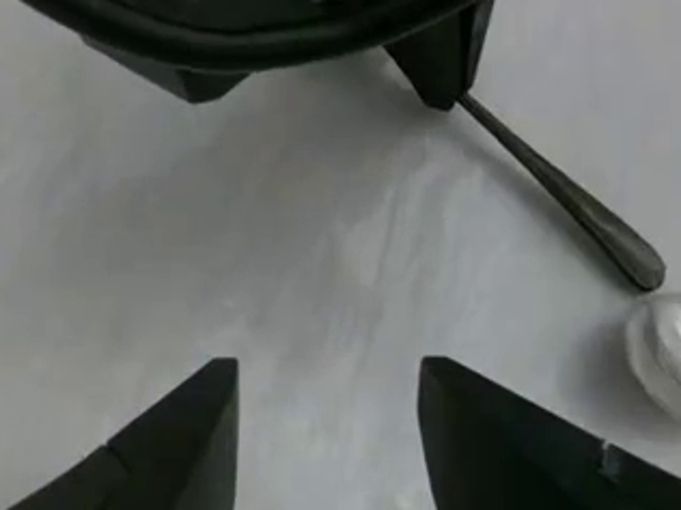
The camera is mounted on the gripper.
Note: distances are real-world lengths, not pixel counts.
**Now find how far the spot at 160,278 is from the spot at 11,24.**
0.099 metres

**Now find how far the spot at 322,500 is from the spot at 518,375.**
0.064 metres

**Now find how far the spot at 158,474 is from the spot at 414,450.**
0.116 metres

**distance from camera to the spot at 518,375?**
0.190 metres

